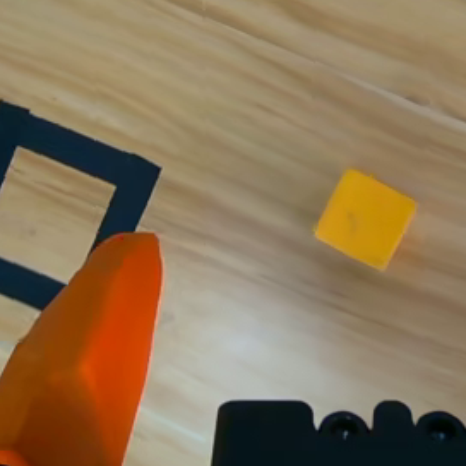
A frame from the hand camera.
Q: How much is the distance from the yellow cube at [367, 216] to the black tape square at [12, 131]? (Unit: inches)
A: Straight line: 8.3 in.
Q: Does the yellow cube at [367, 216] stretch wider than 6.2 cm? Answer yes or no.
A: no
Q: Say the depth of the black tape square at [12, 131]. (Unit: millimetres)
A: The black tape square at [12, 131] sits about 382 mm away.
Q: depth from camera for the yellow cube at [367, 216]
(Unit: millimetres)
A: Roughly 336 mm from the viewpoint.
